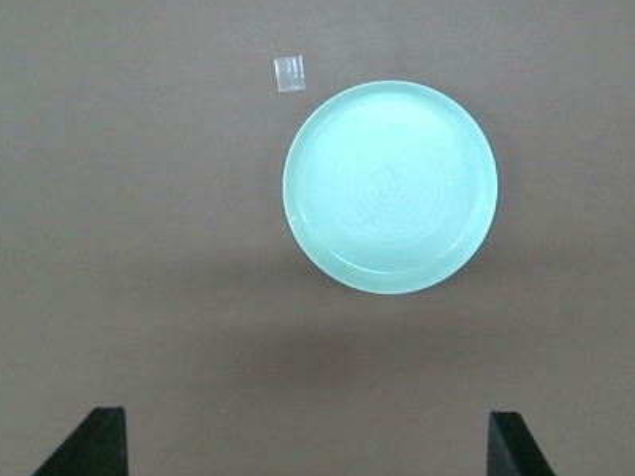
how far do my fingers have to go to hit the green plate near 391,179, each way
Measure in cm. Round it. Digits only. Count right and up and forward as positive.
+5, +4, +38
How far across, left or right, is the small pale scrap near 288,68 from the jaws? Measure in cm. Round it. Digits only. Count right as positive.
-4
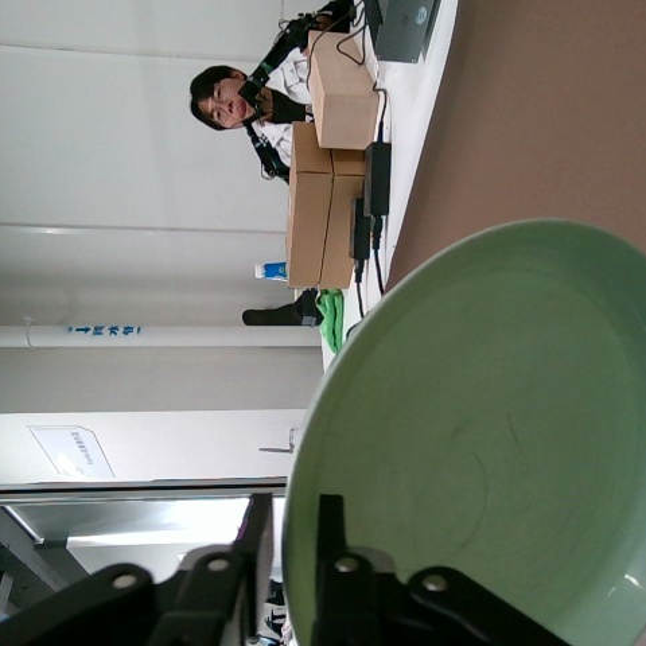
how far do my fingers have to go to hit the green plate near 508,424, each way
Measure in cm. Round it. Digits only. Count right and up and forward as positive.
+8, +3, +3
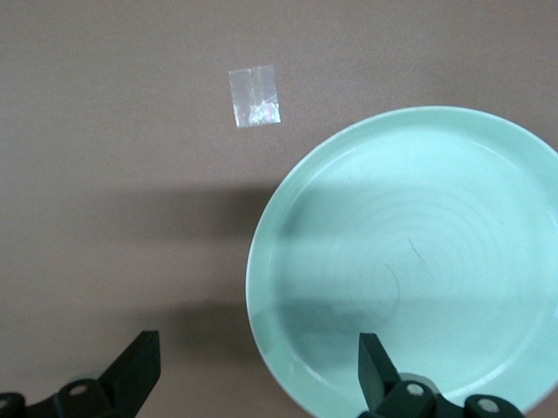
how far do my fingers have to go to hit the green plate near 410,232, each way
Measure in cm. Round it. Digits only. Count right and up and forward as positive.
+8, +5, +2
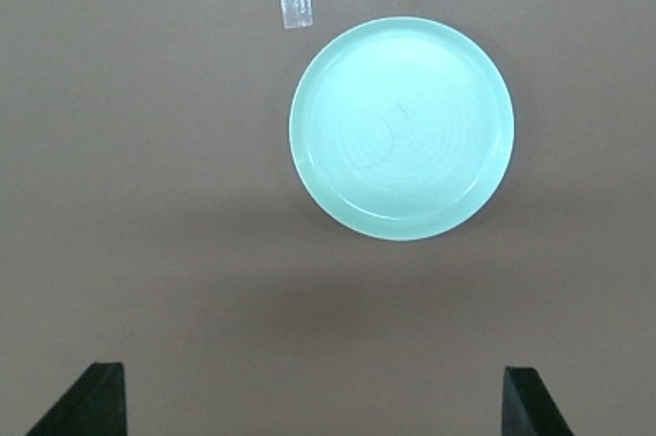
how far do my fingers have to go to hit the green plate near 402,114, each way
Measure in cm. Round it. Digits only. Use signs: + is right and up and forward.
+5, +5, +38
